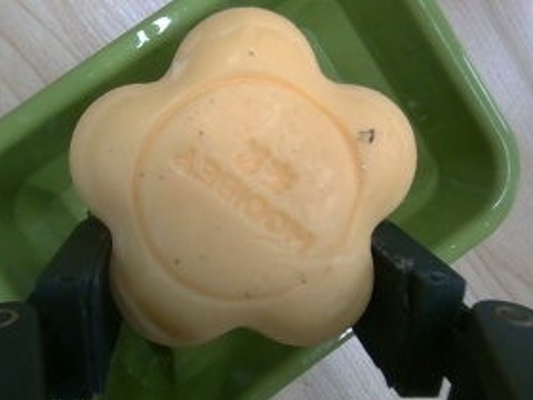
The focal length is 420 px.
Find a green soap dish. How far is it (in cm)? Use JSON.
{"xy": [0, 187], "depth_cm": 10.1}
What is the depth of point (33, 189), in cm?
11.1
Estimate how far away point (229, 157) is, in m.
0.066
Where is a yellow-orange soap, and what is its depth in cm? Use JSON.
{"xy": [244, 159], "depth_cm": 6.6}
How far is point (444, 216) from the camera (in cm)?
10.3
